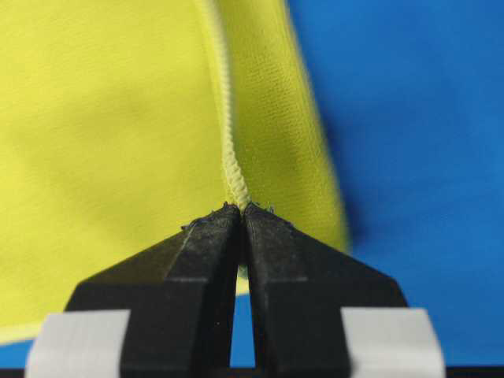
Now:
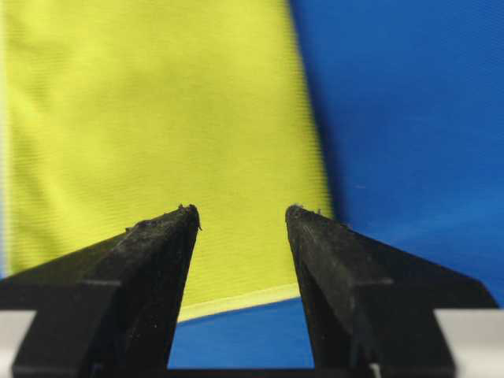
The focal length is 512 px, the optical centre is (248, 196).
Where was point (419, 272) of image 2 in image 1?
on the gripper
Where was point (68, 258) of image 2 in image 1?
on the gripper
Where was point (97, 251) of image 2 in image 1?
on the gripper
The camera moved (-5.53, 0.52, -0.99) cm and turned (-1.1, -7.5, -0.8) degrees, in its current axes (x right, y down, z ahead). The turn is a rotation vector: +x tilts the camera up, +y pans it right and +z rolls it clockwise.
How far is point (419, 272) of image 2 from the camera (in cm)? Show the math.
Match in image 1: it moves with the camera, so can't triangulate
Estimated depth ≈ 8.4 cm
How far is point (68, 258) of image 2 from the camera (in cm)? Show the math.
Match in image 1: it moves with the camera, so can't triangulate
Estimated depth ≈ 9.2 cm
